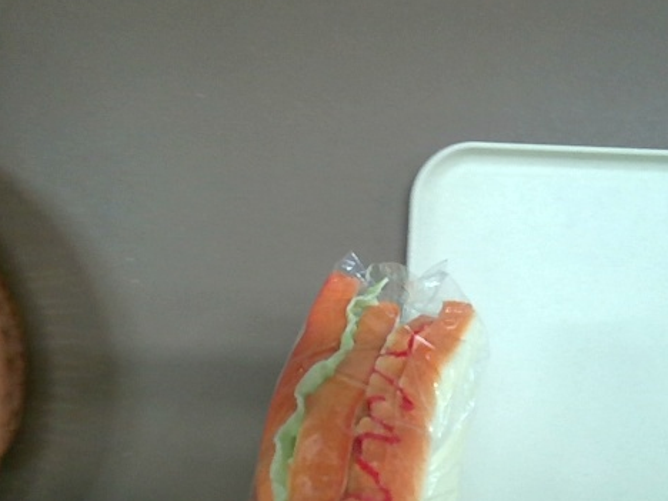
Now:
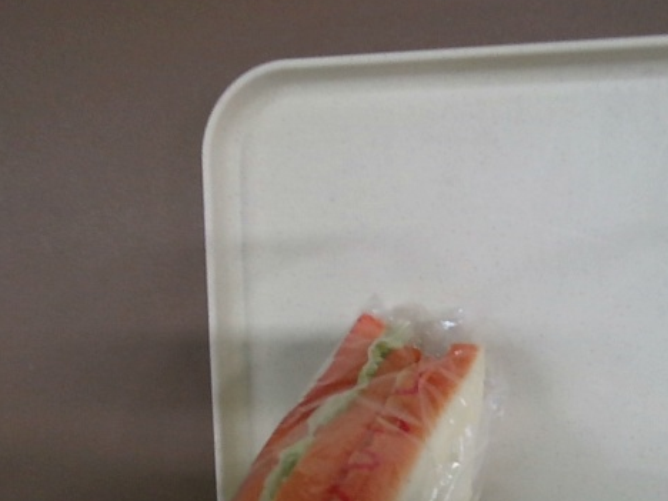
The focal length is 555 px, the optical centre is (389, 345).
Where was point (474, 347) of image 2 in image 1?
moved
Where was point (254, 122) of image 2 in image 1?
[444, 177]
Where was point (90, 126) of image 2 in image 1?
[320, 168]
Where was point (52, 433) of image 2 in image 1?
[265, 383]
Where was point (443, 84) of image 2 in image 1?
[572, 165]
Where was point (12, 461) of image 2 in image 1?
[230, 403]
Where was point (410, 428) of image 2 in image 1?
moved
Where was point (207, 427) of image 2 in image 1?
hidden
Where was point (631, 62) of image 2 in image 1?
out of view
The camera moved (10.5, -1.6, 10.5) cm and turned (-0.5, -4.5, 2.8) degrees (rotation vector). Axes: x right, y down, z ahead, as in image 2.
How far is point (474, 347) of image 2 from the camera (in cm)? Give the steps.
Match in image 1: it moved, so can't triangulate
Estimated depth ≈ 19.7 cm
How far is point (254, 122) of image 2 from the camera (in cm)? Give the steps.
Match in image 1: (444, 177)
Lens distortion: small
Without the rotation = (444, 177) rotated by (0.5, 4.5, -2.8) degrees = (480, 166)
Parallax in x = 480 - 254 = 226 px
Pixels from centre = 480 - 389 = 91 px
Depth = (focal length * move right - pixels from centre * move ahead) / parallax = (555 * 10.5 - 91 * 10.5) / 226 = (5827.5 - 955.5) / 226 = 4872 / 226 = 21.6 cm
